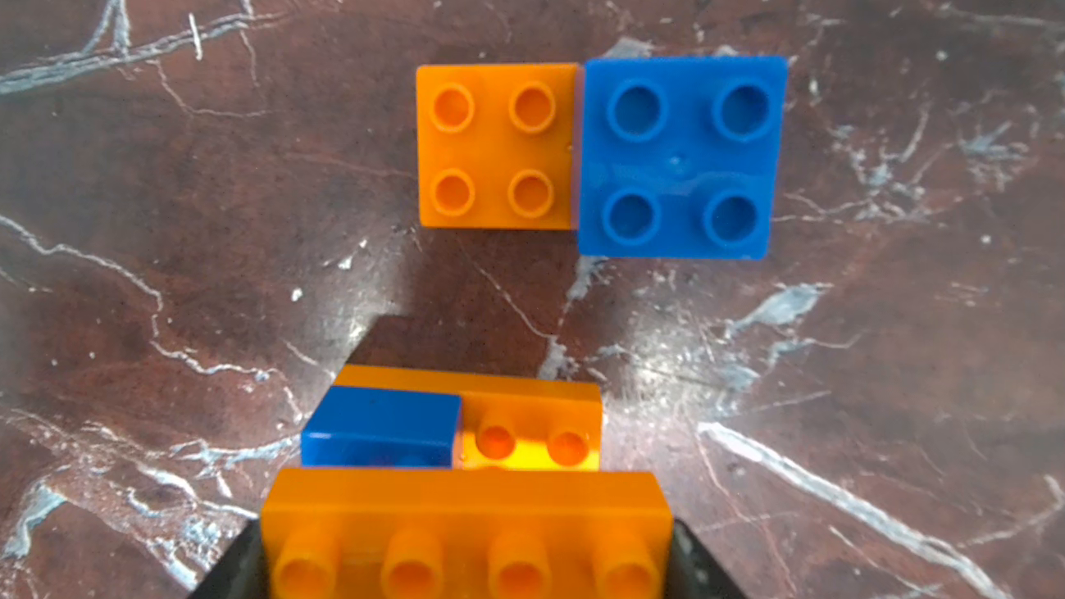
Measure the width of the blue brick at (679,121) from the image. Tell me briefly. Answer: Approximately 3.2 cm.
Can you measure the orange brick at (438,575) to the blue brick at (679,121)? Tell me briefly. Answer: Roughly 7.6 cm.
